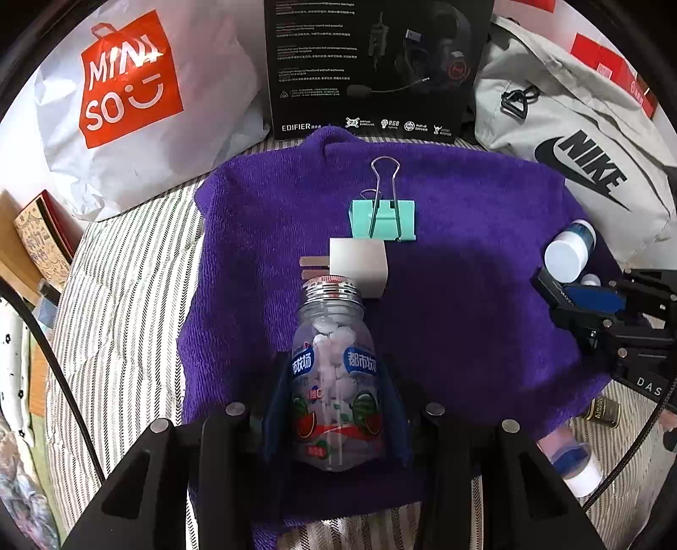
<question>Figure out whether pixel (298, 276) or pixel (466, 464) is nearer the camera.</question>
<answer>Pixel (466, 464)</answer>
<question>Would pixel (145, 132) be more than 6.3 cm from the camera in this shot?</question>
<answer>Yes</answer>
<question>distance from camera to pixel (402, 285)? Give it in centimetres. No need to be exact.</question>
<answer>Approximately 15 cm</answer>
<question>between pixel (521, 394) and pixel (279, 420) which is further from camera</question>
<answer>Pixel (521, 394)</answer>
